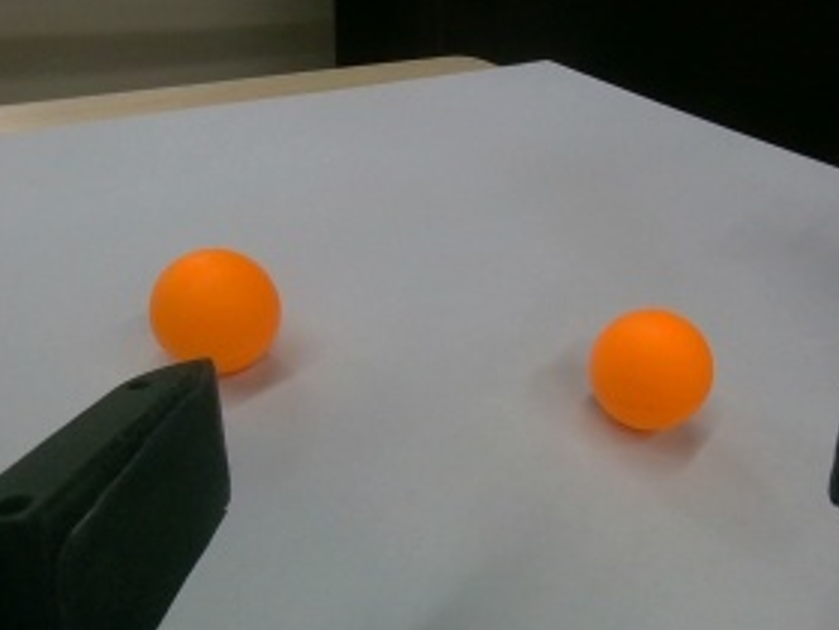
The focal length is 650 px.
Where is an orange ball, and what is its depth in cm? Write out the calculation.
Position in the image: (217, 301)
Endpoints: (154, 286), (275, 329)
Size in pixels = √((275 − 154)² + (329 − 286)²) = 128 px
True size ≈ 3.8 cm
Depth = focal length × true size ÷ size in pixels = 650 × 3.8 ÷ 128 = 19.3 cm
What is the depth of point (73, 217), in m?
0.27
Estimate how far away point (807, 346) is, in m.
0.28
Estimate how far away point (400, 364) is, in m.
0.23
